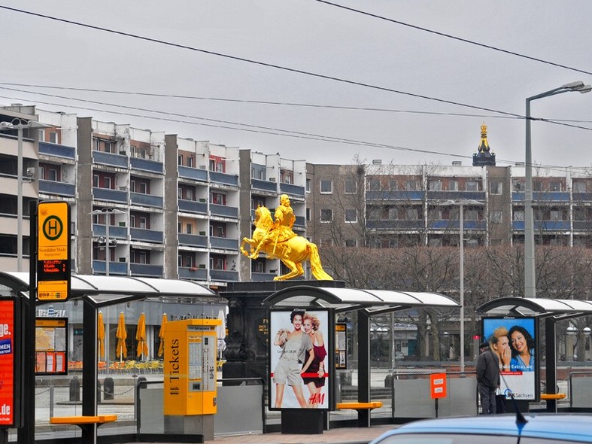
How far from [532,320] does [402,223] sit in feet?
167

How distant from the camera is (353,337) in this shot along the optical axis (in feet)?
104

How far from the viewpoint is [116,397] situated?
20128 mm

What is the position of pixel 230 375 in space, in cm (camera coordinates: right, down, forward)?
(-169, 398, 3419)

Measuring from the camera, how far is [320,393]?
2186 cm

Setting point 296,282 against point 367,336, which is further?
point 296,282

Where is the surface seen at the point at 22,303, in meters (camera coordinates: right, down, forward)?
(-3.59, 1.07, 17.29)

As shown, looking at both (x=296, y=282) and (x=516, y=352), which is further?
(x=296, y=282)

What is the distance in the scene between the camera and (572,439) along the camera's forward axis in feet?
19.1

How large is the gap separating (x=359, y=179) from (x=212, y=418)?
59456 mm

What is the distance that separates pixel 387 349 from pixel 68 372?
147 ft

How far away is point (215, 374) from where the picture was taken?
21.1m

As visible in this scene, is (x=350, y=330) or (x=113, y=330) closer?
(x=350, y=330)

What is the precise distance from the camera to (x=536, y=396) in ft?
88.6

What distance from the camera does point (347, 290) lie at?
22.9 meters

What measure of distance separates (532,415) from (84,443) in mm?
13297

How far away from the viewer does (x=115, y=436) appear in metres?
19.7

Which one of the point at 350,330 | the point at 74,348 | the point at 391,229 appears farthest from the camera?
the point at 391,229

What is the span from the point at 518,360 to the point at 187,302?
5309 cm

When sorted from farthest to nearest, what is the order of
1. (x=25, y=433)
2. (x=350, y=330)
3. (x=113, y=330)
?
(x=113, y=330), (x=350, y=330), (x=25, y=433)

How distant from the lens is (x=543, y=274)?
69406 millimetres

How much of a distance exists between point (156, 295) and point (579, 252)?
180 ft

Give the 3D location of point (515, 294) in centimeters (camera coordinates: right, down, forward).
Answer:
(1154, 381, 6946)
